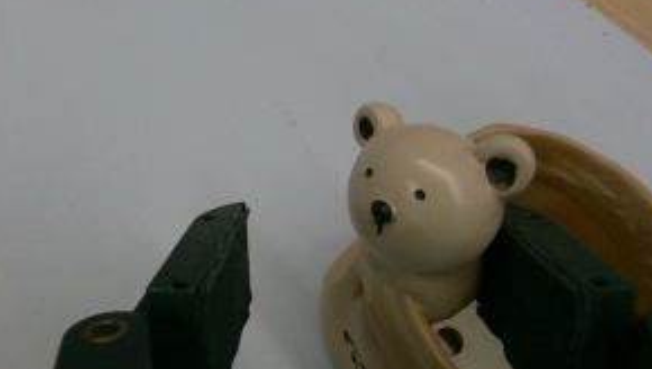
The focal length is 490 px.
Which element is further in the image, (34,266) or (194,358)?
(34,266)

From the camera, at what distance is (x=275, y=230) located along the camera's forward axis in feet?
0.595

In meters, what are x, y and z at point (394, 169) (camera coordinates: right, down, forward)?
(0.011, -0.002, 0.077)

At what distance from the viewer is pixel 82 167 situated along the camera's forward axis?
18.7cm

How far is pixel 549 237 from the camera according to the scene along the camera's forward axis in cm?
8.2

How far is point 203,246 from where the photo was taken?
0.277ft

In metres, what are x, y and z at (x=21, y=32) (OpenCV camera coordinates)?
(-0.135, -0.067, 0.217)

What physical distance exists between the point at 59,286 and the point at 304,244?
0.086 meters

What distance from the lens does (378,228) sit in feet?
0.256

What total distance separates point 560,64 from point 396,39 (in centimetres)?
8.0

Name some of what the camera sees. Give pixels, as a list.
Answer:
- cream curved holder (635,230)

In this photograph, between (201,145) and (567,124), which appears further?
(567,124)

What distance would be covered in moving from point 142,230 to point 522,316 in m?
0.138

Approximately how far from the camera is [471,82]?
0.226m

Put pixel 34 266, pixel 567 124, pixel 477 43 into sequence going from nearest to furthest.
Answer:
pixel 34 266 → pixel 567 124 → pixel 477 43

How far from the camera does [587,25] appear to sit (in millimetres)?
251

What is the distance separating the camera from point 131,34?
0.222m
